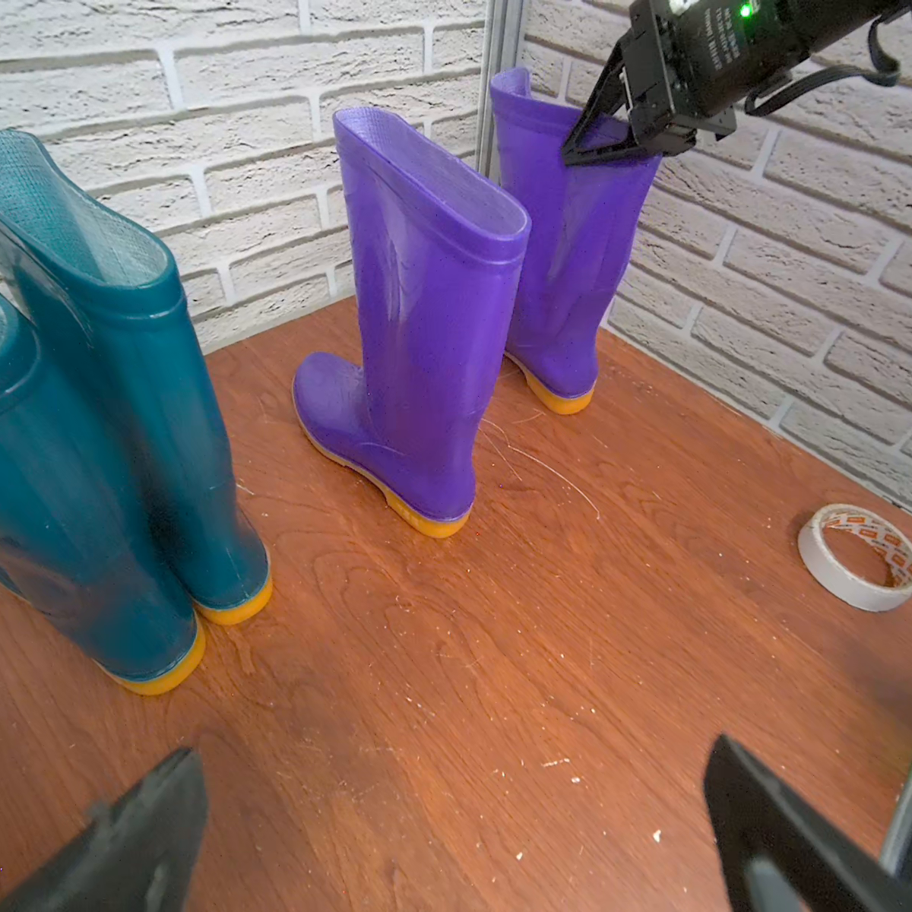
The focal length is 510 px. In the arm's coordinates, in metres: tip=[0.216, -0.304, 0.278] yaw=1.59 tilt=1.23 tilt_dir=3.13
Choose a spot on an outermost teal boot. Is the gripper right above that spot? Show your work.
Outermost teal boot: at (93, 277)
Going straight down, the gripper lands at: (423, 911)
Gap right in the image ≈ -0.143 m
Gap up in the image ≈ 0.160 m
Image right, in the arm's axes = (cos(yaw), sin(yaw)) = (cos(1.59), sin(1.59)) = (-0.019, 1.000)
Image up, in the arm's axes = (-sin(yaw), cos(yaw)) = (-1.000, -0.019)
Move = gap right × image right + gap up × image up = -0.143 × (-0.019, 1.000) + 0.160 × (-1.000, -0.019) = (-0.157, -0.146) m
Goal = tip + move = (0.216, -0.304) + (-0.157, -0.146) = (0.059, -0.450) m
Distance to move = √((-0.157)² + (-0.146)²) = 0.214 m
Lined up (within 0.02 m)? 0.214 ≥ 0.02, so no
